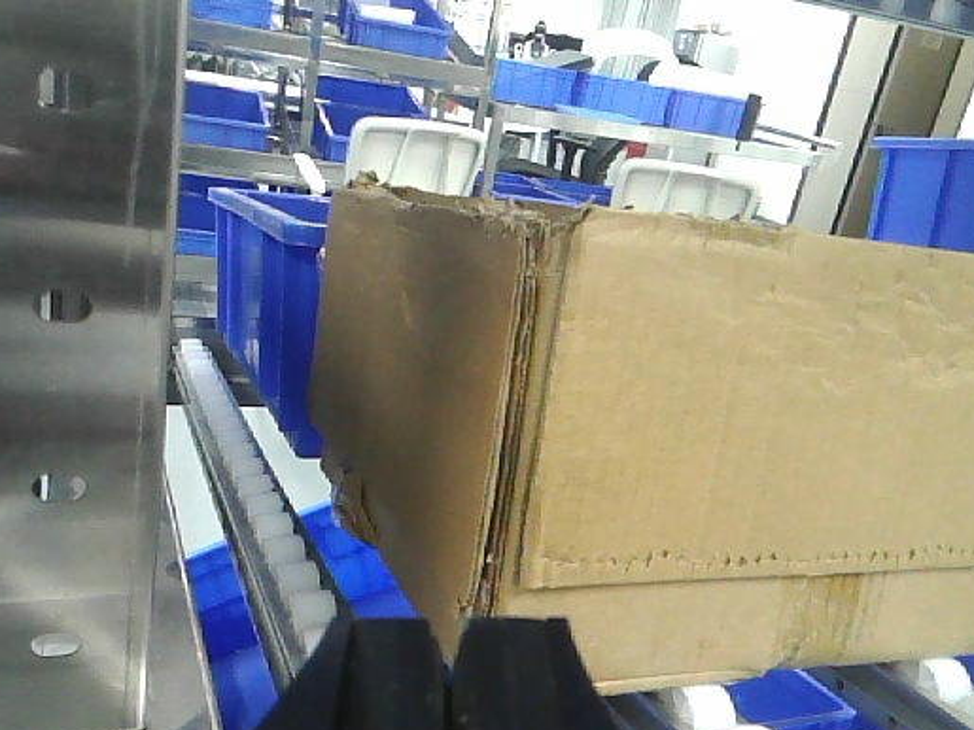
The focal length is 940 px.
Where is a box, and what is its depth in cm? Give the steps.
Location: (746, 449)
Opposite edges: (660, 685), (709, 222)
Apparent size = √((709 − 660)² + (685 − 222)²) = 466 px
True size ≈ 19.6 cm
Depth = focal length × true size / apparent size = 940 × 19.6 / 466 = 39.5 cm
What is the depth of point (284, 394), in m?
0.702
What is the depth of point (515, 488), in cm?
35.5
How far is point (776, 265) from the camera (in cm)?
36.0
